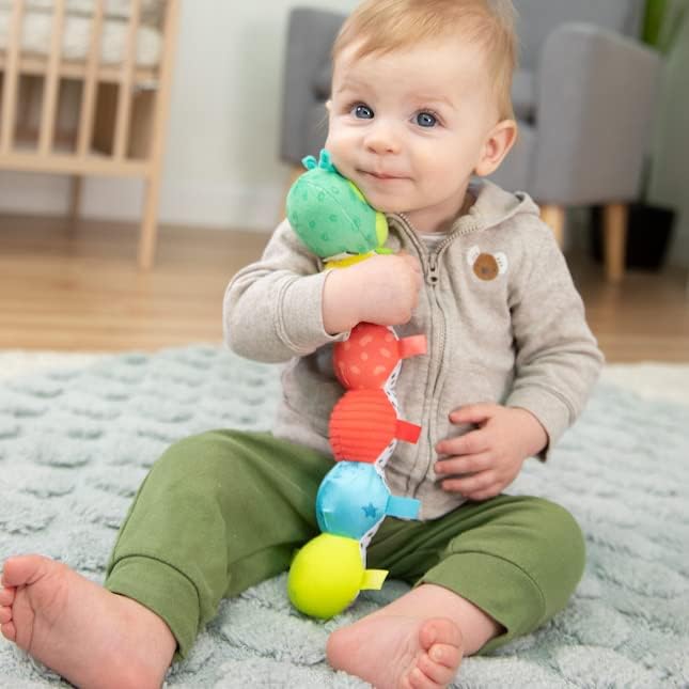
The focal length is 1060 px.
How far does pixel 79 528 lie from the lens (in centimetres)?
84

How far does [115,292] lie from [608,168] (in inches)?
47.9

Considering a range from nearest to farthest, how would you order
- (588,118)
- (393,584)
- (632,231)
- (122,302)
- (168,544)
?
(168,544) → (393,584) → (122,302) → (588,118) → (632,231)

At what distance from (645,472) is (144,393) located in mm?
579

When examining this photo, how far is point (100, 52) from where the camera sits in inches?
83.5

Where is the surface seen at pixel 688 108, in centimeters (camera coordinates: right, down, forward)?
(101, -69, 311)

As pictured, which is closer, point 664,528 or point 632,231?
point 664,528

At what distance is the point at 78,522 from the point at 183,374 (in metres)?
0.50

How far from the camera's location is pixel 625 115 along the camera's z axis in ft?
8.14

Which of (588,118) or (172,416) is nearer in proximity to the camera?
(172,416)

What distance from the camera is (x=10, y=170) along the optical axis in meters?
2.67

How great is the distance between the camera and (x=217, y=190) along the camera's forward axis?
2928 mm

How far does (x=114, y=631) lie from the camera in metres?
0.60

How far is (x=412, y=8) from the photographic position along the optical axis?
76 cm

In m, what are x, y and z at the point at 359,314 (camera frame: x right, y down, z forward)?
(0.01, -0.02, 0.73)

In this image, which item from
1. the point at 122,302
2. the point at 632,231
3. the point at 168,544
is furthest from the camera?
the point at 632,231

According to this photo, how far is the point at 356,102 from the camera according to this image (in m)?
0.77

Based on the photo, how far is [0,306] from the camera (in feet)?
5.42

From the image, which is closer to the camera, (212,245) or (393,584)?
(393,584)

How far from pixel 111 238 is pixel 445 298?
5.77ft

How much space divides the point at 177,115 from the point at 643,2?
1253 millimetres

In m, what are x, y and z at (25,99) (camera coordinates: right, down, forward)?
(-0.80, -0.61, 2.65)

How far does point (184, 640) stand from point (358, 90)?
397mm
